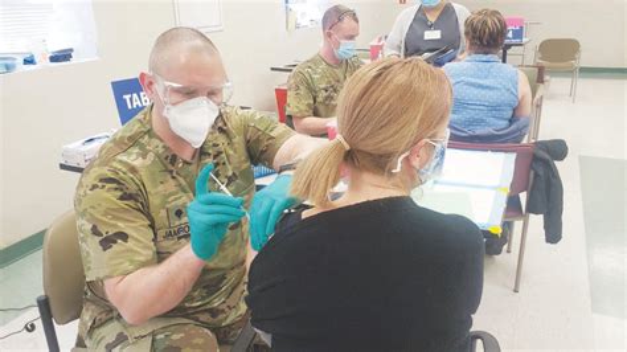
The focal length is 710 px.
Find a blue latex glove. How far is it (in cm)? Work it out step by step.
Location: (210, 216)
Edge pixels: (207, 260), (212, 164)
Apparent span = √((212 - 207)² + (260 - 164)²) = 96 px
True span ≈ 18.2 cm
Depth = focal length × true span / apparent span = 710 × 18.2 / 96 = 134.6 cm
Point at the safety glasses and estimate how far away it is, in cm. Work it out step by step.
Location: (193, 91)
Edge pixels: (159, 86), (232, 94)
Apparent span = √((232 - 159)² + (94 - 86)²) = 73 px
True span ≈ 15.9 cm
Depth = focal length × true span / apparent span = 710 × 15.9 / 73 = 154.6 cm
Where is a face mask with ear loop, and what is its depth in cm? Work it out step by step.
Location: (188, 115)
Edge pixels: (158, 88), (208, 132)
Apparent span = √((208 - 158)² + (132 - 88)²) = 67 px
True span ≈ 14.7 cm
Depth = focal length × true span / apparent span = 710 × 14.7 / 67 = 155.8 cm
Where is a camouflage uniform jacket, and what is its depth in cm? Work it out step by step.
Location: (159, 221)
Edge pixels: (82, 335), (241, 110)
Apparent span = √((241 - 82)² + (335 - 110)²) = 276 px
True span ≈ 59.1 cm
Depth = focal length × true span / apparent span = 710 × 59.1 / 276 = 152.0 cm
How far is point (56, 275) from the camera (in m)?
1.542
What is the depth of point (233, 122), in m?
1.768
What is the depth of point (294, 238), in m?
1.200
